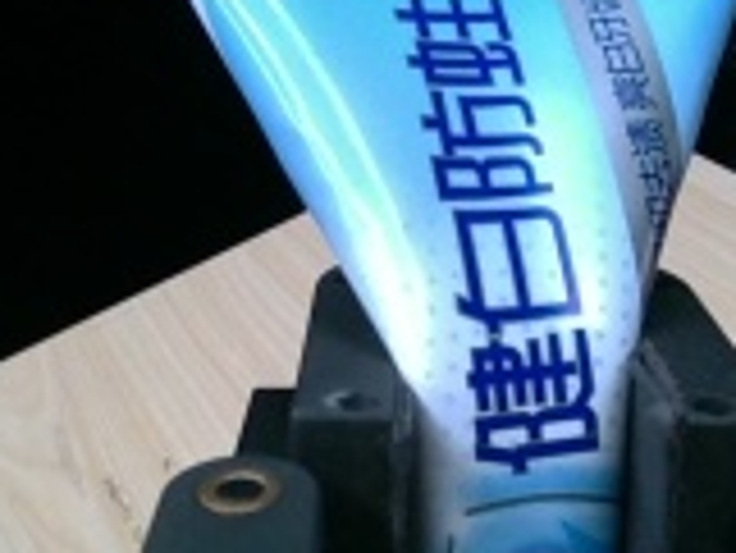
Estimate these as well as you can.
Compute the depth of pixel (354,258) in camera coordinates. Report lengths in centimetres. Just the number. 8.6
Give me the direct distance from the tube at (505,281) to pixel (729,153). Report lengths in centimetres. Just the number. 148.8
Along the viewing direction, how far away is the tube at (505,281), in centimetres? Just the number. 8.4
please estimate depth for pixel (678,427)
Report lengths in centimetres. Just the number. 7.4
How far is pixel (377,322) from me, looking through this camera, in centimetres? Just the number. 8.5
Camera distance of pixel (441,381), in centimetres? Just the number. 8.3
distance camera pixel (729,153)
Report lengths in centimetres. Just the number. 146.3
